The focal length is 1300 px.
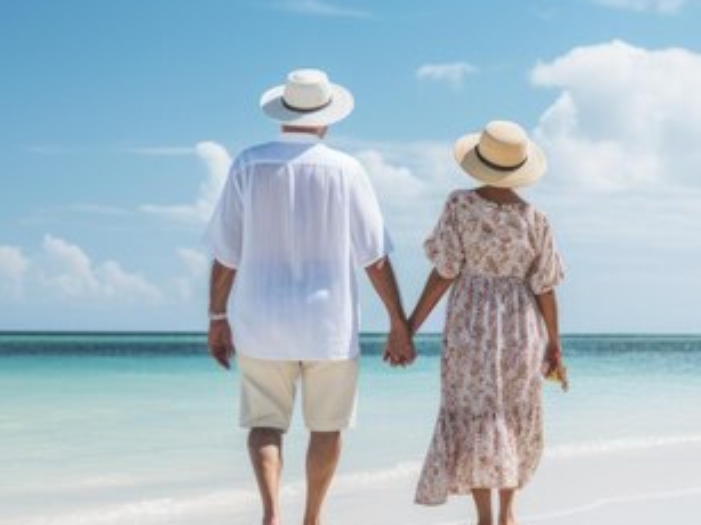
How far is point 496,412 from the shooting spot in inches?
212

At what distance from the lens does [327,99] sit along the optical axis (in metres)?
5.06

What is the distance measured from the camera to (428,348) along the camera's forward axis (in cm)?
6470

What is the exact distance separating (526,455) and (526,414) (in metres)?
0.18

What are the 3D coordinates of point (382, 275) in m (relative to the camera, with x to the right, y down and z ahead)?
(0.13, 0.05, 5.11)

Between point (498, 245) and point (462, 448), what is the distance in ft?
2.82

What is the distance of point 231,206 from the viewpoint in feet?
16.5

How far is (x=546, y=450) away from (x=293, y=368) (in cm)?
539

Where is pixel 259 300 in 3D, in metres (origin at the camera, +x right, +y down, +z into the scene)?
(-0.35, 0.14, 4.98)

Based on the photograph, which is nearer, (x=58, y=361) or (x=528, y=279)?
(x=528, y=279)

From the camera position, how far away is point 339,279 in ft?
16.4

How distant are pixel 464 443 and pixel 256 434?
0.89 meters

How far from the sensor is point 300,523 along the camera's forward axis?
244 inches

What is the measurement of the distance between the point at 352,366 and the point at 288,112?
102cm

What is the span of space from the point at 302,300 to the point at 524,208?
1068 mm

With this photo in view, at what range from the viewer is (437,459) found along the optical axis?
5405 mm

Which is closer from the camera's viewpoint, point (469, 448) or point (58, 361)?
point (469, 448)

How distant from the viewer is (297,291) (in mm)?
4969

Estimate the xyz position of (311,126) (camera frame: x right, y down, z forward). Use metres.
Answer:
(-0.15, -0.53, 5.06)

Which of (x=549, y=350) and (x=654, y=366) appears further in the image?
(x=654, y=366)

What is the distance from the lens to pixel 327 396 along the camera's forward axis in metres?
5.09
